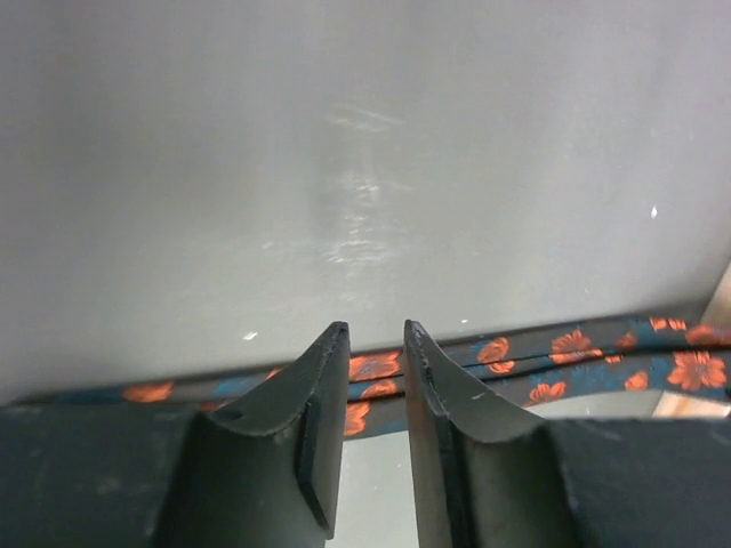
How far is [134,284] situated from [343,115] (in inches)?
4.58

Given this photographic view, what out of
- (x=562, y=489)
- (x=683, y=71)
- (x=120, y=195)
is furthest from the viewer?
(x=683, y=71)

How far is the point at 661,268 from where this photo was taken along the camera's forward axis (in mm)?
333

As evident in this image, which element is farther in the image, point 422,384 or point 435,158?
point 435,158

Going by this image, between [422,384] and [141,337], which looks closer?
[422,384]

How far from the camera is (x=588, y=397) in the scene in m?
0.371

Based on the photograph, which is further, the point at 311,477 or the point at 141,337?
the point at 141,337

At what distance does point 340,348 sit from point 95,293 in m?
0.123

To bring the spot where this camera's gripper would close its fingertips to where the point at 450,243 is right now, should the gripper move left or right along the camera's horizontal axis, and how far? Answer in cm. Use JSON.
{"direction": "right", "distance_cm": 4.3}

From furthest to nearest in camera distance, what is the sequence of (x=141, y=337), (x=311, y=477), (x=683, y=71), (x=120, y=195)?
(x=683, y=71)
(x=141, y=337)
(x=120, y=195)
(x=311, y=477)

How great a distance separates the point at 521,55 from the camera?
0.704ft

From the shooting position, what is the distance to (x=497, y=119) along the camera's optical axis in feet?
0.738

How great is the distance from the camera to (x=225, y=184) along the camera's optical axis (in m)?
0.188

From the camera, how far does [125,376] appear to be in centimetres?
20.6

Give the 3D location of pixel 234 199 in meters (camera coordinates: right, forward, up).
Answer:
(-0.059, 0.192, 0.033)

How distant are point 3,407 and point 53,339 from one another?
38 millimetres

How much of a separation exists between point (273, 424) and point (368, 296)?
173mm

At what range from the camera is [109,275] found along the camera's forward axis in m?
0.185

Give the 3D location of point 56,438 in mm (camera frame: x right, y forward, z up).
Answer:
(-24, 33, -12)

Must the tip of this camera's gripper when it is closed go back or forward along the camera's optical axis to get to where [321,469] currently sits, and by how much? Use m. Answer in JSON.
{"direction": "back", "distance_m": 0.062}

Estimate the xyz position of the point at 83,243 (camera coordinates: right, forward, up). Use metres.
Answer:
(-0.115, 0.177, 0.012)

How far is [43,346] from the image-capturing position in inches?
7.36

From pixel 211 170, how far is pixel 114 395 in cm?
11.6

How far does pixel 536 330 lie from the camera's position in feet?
1.001

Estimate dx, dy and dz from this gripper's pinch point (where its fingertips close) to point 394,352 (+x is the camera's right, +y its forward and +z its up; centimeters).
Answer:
(1.3, 11.5, -2.7)

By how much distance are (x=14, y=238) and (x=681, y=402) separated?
500 millimetres

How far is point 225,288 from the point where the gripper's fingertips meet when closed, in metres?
0.091
